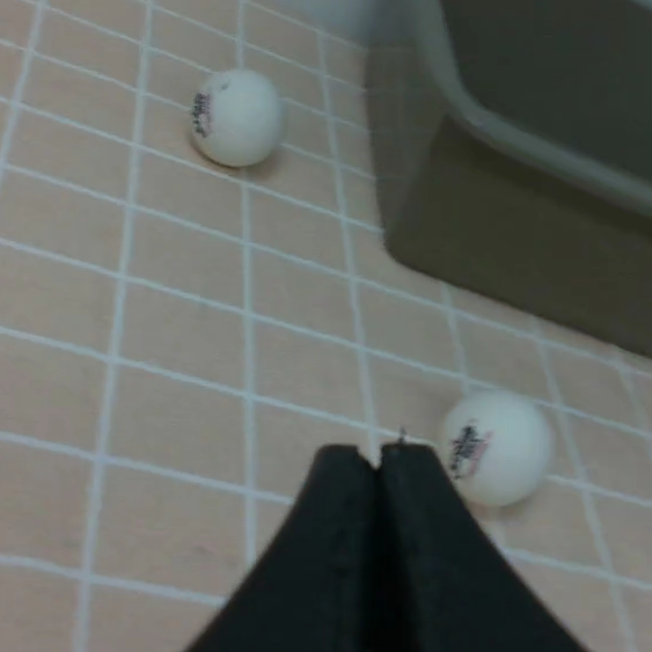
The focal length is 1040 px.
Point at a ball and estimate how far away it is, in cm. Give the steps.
Position in the image: (495, 447)
Edges: (471, 396), (522, 498)
Span in pixels = √((522 − 471)² + (498 − 396)²) = 114 px
Real span ≈ 3.8 cm
Depth = focal length × real span ÷ span in pixels = 1040 × 3.8 ÷ 114 = 34.7 cm
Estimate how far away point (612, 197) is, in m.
0.39
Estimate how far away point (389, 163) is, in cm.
46.8
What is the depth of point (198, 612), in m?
0.28
